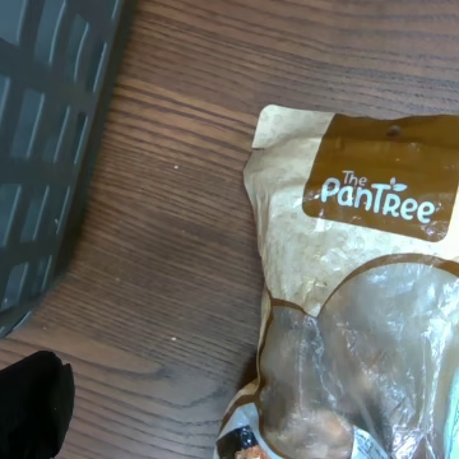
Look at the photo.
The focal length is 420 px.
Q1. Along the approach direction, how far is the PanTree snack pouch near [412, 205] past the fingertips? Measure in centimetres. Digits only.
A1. 10.7

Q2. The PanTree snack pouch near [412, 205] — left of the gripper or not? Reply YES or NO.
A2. NO

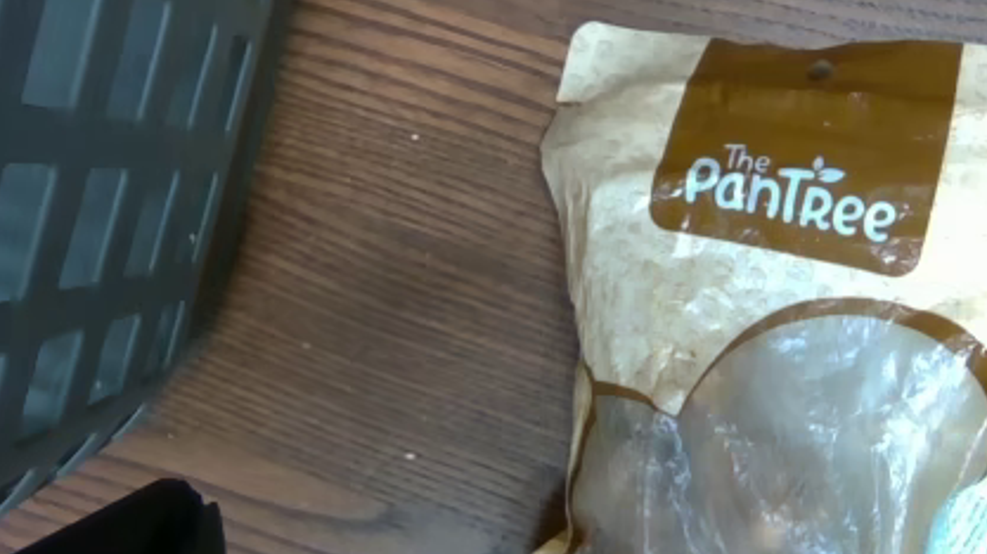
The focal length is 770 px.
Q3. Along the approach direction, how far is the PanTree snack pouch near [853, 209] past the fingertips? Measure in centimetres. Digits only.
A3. 10.7

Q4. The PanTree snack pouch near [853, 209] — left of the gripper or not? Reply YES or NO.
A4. NO

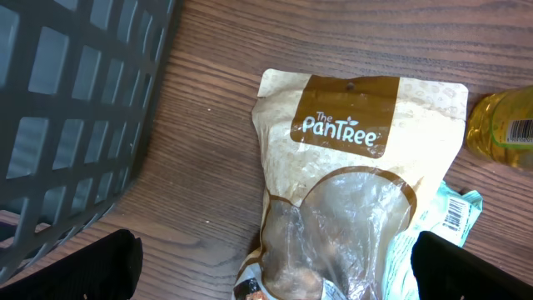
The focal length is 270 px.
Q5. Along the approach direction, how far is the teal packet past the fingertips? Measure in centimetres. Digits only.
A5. 10.0

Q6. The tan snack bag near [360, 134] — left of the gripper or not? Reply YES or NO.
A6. NO

